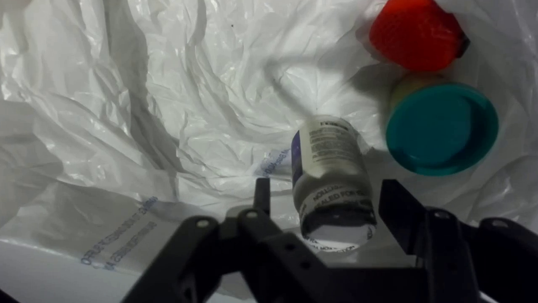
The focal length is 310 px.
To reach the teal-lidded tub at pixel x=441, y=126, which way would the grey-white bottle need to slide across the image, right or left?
right
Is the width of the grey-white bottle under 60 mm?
yes
